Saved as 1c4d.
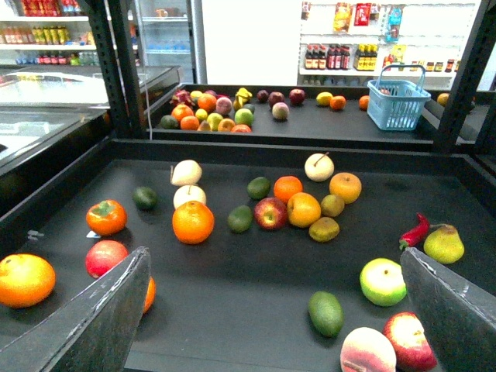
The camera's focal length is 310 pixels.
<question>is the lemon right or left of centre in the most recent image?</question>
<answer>right</answer>
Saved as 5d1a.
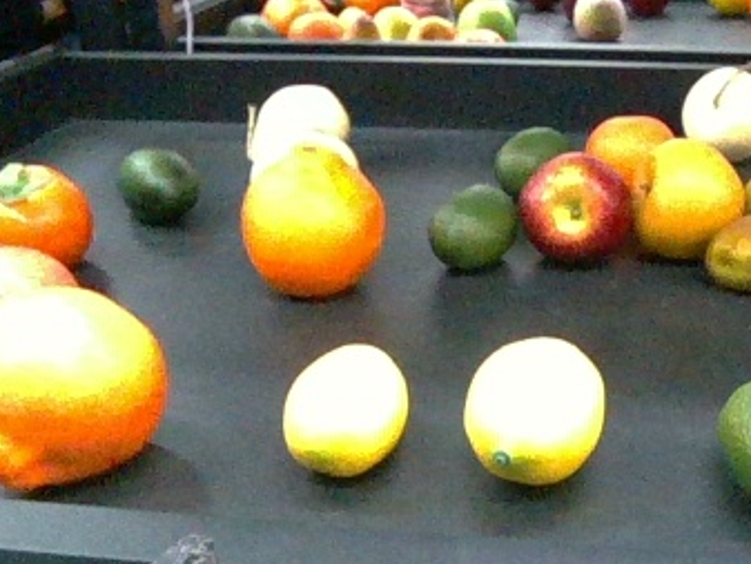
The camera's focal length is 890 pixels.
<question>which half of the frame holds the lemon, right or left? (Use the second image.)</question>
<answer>right</answer>
